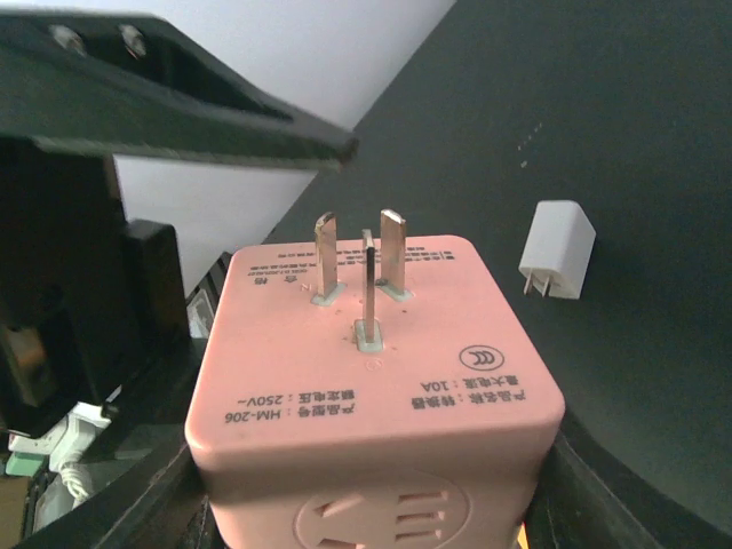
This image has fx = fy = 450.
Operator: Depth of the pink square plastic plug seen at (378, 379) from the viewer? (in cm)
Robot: About 7.4cm
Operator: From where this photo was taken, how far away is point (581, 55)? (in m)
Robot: About 0.403m
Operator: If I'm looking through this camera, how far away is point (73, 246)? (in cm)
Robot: About 12.6cm
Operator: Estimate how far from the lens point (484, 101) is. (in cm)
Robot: About 46.3cm
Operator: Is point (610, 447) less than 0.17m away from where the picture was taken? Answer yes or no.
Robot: No
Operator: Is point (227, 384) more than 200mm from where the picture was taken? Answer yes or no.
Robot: No
